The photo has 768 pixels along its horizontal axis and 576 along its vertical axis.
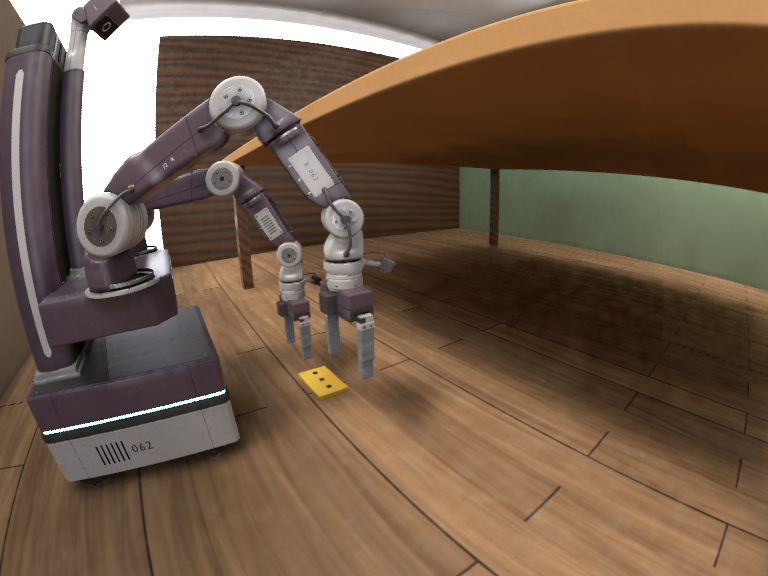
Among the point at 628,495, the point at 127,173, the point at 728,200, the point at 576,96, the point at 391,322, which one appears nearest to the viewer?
the point at 127,173

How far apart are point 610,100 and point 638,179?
2.78 m

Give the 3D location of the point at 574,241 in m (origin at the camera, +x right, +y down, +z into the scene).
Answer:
(1.855, -0.453, 3.113)

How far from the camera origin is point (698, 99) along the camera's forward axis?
31.6 cm

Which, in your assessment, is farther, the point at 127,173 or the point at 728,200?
the point at 728,200

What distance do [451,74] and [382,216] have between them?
3.30 meters

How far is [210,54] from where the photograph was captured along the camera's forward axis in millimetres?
2307

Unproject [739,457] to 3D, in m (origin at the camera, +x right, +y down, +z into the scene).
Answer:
(0.849, 0.405, 0.473)

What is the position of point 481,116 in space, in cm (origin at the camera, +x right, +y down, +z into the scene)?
(21.6, -38.0, 70.7)

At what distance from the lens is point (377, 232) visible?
369.9 centimetres

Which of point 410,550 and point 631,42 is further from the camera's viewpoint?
point 410,550

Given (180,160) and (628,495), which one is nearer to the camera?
(180,160)

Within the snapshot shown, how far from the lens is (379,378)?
101.7cm

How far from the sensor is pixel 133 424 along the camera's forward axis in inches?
21.18

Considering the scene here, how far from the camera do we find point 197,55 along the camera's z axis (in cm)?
224.8

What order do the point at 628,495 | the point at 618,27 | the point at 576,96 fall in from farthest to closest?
1. the point at 628,495
2. the point at 576,96
3. the point at 618,27

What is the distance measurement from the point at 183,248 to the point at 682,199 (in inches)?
163.43

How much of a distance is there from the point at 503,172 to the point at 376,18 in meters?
2.16

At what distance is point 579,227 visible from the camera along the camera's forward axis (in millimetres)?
3037

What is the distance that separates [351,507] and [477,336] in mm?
850

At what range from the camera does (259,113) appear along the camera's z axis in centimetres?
46.6

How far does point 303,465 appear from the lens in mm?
668

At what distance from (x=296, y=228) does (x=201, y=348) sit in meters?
2.64
